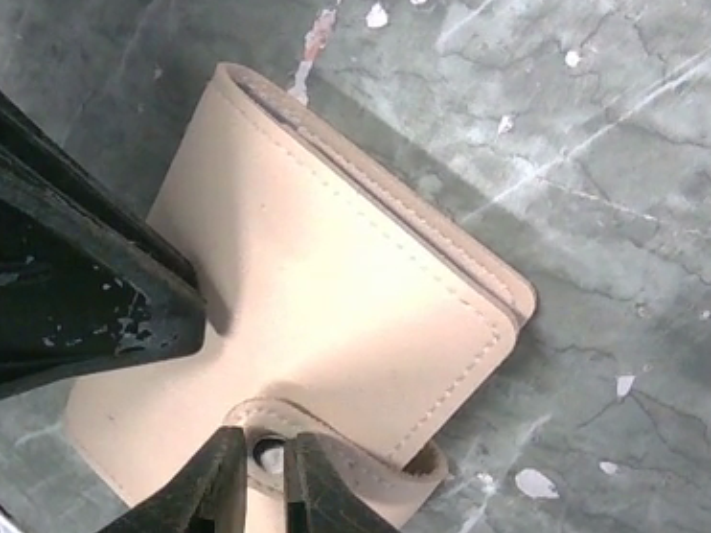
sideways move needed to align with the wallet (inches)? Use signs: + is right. +0.6
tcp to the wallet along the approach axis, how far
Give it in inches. 0.5
